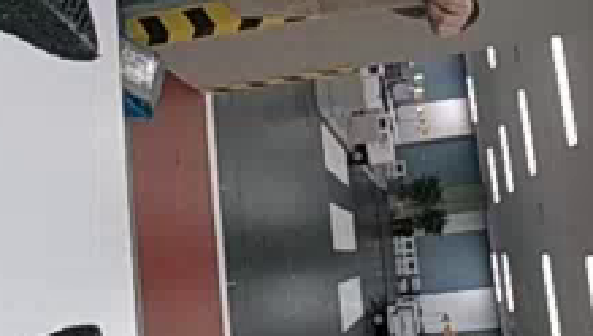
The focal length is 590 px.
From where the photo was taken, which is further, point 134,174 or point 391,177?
point 391,177

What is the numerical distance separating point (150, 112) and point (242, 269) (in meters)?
1.53

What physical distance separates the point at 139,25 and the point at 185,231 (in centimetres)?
98.5

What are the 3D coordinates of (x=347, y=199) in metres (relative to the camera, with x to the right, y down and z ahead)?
(0.727, 0.440, 8.213)

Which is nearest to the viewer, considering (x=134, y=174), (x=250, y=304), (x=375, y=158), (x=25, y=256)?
(x=25, y=256)

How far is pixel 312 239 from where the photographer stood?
557.4cm

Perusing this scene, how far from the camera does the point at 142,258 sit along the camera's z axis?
2.38 metres

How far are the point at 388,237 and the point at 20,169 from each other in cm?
1032.2

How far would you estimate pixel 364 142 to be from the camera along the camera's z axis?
9.04 m

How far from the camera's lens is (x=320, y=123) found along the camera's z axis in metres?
6.89

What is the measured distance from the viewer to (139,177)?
2442mm

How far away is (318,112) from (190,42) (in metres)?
4.47

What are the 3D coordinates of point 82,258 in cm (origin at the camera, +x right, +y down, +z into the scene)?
(-16.4, 7.0, 45.7)

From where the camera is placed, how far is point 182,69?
2720mm

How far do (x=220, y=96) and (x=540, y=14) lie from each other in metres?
1.86

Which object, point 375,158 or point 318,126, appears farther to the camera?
point 375,158

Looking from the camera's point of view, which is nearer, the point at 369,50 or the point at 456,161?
the point at 369,50

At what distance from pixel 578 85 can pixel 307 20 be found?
447.8 centimetres

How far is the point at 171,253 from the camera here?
265.0 cm

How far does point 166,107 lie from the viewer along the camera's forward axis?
2.81 meters

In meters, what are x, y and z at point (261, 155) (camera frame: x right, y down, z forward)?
(-0.249, -0.085, 4.277)

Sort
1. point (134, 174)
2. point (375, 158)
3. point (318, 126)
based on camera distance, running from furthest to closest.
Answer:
point (375, 158) → point (318, 126) → point (134, 174)

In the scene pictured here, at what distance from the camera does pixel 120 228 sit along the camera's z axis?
1.686ft
